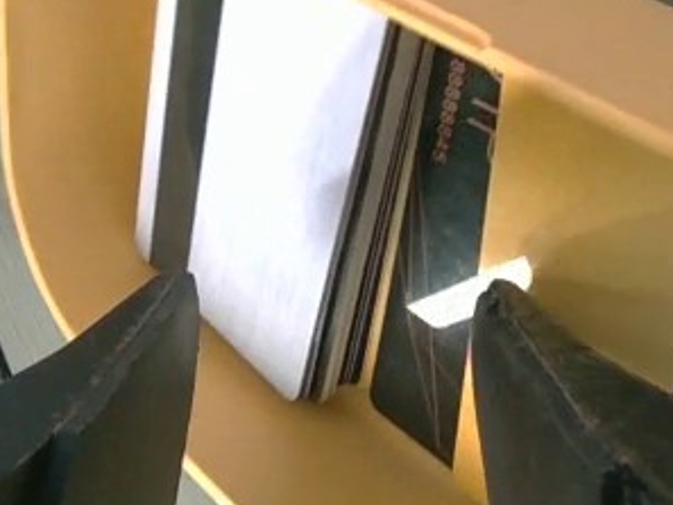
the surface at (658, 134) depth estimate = 8.8 centimeters
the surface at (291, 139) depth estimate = 16.1 centimeters
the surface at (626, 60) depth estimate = 10.1 centimeters
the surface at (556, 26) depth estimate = 10.7 centimeters
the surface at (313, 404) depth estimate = 18.9 centimeters
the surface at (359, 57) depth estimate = 14.3 centimeters
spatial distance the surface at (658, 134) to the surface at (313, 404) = 11.3 centimeters
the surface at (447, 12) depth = 10.5 centimeters
